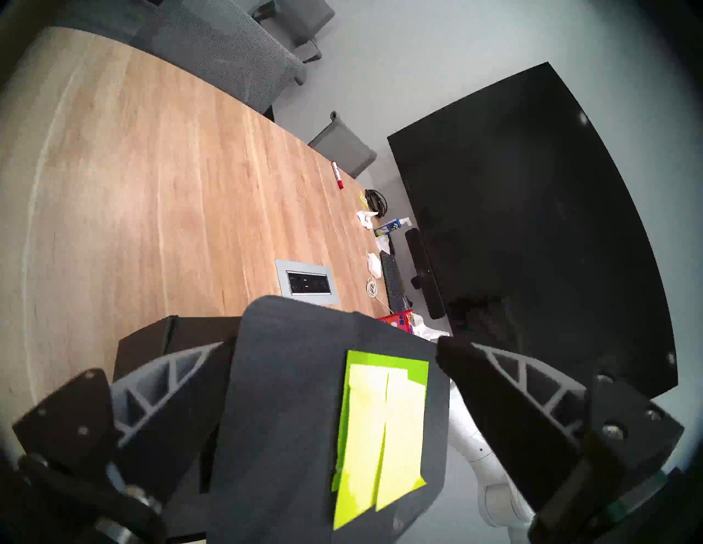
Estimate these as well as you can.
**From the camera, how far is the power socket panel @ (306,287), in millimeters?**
I'd estimate 707 millimeters.

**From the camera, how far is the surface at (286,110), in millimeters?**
I'd estimate 2020 millimeters.

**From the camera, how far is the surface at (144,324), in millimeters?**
I'd estimate 344 millimeters.

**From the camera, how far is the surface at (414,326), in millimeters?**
I'd estimate 1025 millimeters.

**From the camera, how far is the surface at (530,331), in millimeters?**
I'd estimate 1066 millimeters.

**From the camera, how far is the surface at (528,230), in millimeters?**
I'd estimate 1098 millimeters.

